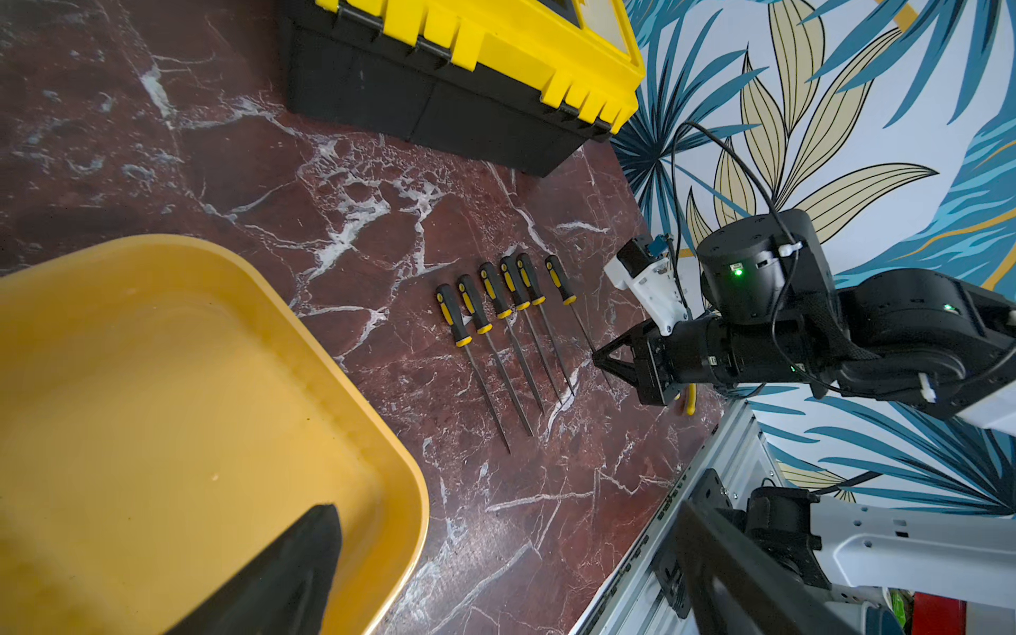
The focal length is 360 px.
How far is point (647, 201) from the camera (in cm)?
72.2
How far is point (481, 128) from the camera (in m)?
0.399
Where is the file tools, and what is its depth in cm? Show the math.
Position in the image: (493, 292)
Opposite edges: (484, 262), (543, 413)
Size in pixels = sqrt((543 - 484)**2 + (413 - 262)**2) = 162 px
Actual size ~ 17.3 cm
Distance from the camera = focal length * actual size / size in pixels = 360 * 17.3 / 162 = 38.4 cm
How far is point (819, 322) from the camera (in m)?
0.247
